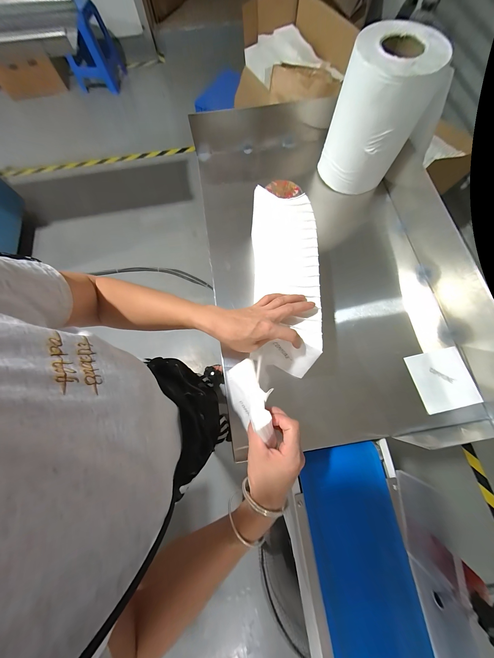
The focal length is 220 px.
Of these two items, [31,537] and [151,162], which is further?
[151,162]

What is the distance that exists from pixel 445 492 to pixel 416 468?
155mm

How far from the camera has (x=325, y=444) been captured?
0.421 meters

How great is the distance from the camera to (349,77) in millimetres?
428

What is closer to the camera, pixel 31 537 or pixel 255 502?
pixel 31 537

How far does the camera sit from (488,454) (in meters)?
1.619

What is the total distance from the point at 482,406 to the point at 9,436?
68.4 centimetres

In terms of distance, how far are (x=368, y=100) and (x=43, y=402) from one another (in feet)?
2.259

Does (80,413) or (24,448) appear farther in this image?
(80,413)

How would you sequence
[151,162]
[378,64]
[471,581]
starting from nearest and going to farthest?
1. [471,581]
2. [378,64]
3. [151,162]

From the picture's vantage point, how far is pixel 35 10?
0.903 m

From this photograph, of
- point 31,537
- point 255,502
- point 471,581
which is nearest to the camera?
point 31,537

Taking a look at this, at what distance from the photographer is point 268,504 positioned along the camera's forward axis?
0.875 ft

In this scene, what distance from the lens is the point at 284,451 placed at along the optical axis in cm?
27.9

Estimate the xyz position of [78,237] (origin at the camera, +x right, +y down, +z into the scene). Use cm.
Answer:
(-132.1, -71.5, 169.1)

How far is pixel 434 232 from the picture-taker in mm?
490

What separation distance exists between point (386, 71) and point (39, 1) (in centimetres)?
148.3

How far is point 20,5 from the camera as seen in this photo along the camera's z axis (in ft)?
2.849

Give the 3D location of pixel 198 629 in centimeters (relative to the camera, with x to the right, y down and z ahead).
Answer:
(-22.3, 138.8, 99.6)

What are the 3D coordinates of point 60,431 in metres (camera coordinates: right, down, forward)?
(-0.141, 0.078, 0.164)

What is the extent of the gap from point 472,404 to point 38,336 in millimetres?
679

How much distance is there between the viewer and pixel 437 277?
1.626 feet

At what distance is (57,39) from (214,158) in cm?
72.8
